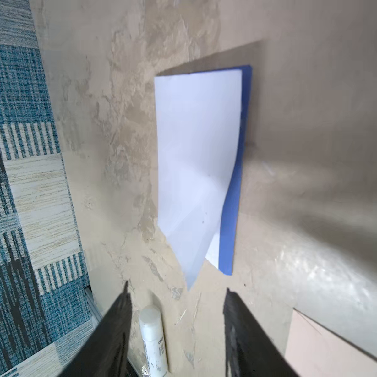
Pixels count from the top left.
Q: How far into the scene is the white glue stick seen at (153, 336), counting from the camera?
A: 24.1 cm
Q: Sideways adjustment for the white glue stick seen at (153, 336)?
A: Left 2.6 cm
Q: End effector frame, image vertical: up or down toward the white glue stick seen at (153, 336)?
A: Down
